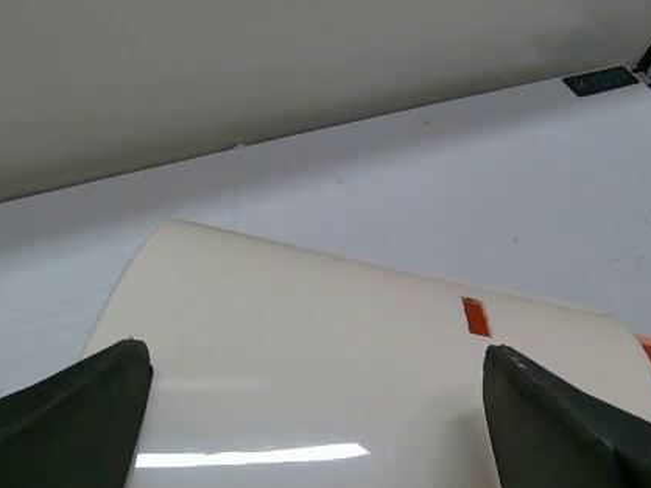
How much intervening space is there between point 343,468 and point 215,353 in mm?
43

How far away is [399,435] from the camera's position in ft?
0.487

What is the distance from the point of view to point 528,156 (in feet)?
2.052

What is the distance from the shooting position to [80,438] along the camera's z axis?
0.359 ft

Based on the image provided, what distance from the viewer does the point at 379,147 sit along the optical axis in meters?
0.592

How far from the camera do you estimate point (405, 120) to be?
0.622 meters

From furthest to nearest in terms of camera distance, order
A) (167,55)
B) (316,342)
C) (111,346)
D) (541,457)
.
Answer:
1. (167,55)
2. (316,342)
3. (111,346)
4. (541,457)

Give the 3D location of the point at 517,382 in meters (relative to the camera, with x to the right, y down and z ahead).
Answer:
(0.038, 0.028, 0.119)

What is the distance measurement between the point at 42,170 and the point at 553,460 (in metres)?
0.492

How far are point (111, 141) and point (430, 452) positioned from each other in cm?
43.7

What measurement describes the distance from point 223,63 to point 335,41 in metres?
0.102

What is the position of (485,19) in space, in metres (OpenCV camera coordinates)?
(0.155, -0.216, 0.605)

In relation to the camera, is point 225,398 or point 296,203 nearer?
point 225,398

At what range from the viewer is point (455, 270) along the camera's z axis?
1.699ft

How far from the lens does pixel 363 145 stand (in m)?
0.590

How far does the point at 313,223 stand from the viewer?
20.50 inches

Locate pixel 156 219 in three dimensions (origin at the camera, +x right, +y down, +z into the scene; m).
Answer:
(-0.136, -0.019, 0.496)

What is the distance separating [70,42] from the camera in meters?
0.428

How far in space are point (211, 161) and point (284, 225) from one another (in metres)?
0.091

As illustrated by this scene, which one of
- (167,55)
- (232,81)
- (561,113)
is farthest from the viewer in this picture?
(561,113)

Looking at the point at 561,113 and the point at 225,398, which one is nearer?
the point at 225,398

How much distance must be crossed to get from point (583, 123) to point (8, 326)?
595 mm

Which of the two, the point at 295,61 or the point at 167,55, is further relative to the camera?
the point at 295,61
